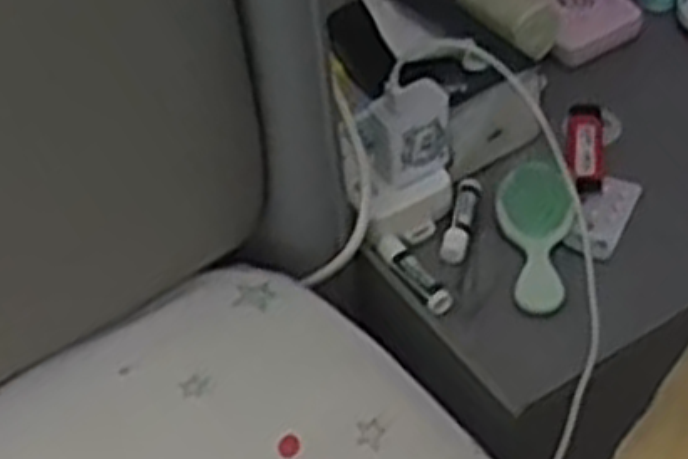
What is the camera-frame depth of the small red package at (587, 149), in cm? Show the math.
Opposite edges: (585, 103), (584, 194)
Actual size parallel to the image plane: about 6.7 cm
Size in pixels = sqrt((585 - 584)^2 + (194 - 103)^2) = 91 px
Focal length: about 1250 px
Distance = focal length * actual size / size in pixels = 1250 * 6.7 / 91 = 92.0 cm
